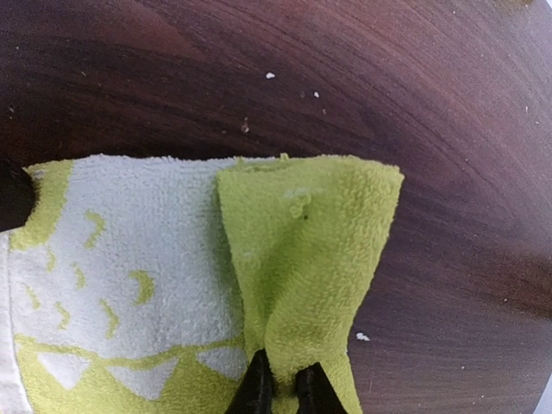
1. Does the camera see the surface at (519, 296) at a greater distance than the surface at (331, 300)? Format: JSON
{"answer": true}
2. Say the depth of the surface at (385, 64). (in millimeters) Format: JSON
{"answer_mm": 132}
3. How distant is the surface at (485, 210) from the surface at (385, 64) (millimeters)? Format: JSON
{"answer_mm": 110}
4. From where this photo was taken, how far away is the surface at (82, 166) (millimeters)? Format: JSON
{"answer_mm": 76}
